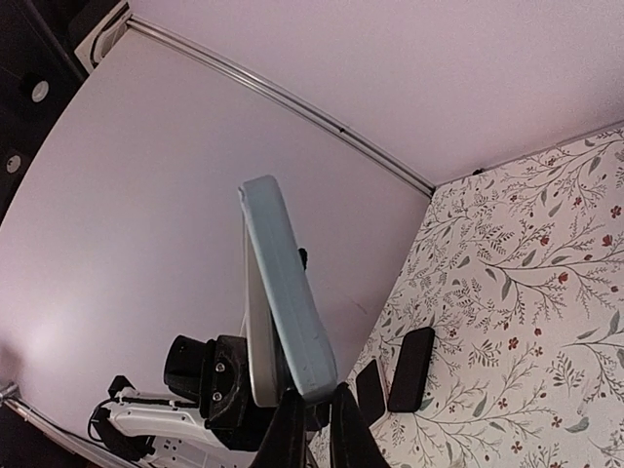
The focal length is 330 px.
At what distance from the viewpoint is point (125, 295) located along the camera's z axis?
2.163ft

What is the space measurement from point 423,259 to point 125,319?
0.68 meters

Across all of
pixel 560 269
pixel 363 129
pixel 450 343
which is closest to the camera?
pixel 560 269

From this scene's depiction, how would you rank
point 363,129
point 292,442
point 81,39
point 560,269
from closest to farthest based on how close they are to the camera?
1. point 292,442
2. point 560,269
3. point 363,129
4. point 81,39

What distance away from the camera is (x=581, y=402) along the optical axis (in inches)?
8.87

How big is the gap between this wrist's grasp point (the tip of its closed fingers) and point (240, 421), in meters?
0.13

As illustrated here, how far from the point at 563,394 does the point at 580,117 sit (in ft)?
1.29

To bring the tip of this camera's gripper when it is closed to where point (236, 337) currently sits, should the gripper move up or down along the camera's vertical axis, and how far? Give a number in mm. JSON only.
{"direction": "down", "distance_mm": 23}

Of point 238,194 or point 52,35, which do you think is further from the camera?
point 52,35

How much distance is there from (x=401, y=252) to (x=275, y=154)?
1.309 feet

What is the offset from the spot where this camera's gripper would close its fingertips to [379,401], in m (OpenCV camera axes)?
(0.116, 0.246, 0.437)

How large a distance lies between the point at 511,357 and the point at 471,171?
1.517 ft

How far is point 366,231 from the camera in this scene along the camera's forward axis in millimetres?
815

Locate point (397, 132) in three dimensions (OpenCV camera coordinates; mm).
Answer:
(189, -226, 711)

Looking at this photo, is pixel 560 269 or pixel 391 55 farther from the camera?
pixel 391 55

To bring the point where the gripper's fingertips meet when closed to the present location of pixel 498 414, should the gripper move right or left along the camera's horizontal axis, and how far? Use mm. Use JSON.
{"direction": "right", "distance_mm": 220}

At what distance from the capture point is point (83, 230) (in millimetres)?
642

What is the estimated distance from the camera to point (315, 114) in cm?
78.3

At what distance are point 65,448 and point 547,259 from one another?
1.21m

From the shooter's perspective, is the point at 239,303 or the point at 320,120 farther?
the point at 320,120

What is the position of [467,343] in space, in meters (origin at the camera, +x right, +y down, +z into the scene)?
(0.227, 0.163, 0.435)

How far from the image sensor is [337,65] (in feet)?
1.96

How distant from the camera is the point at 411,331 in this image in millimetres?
567

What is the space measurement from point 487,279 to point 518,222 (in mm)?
102

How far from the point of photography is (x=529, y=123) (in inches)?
17.93

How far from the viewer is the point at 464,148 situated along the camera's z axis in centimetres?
62.7

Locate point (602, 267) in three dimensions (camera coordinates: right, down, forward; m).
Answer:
(0.330, 0.040, 0.279)
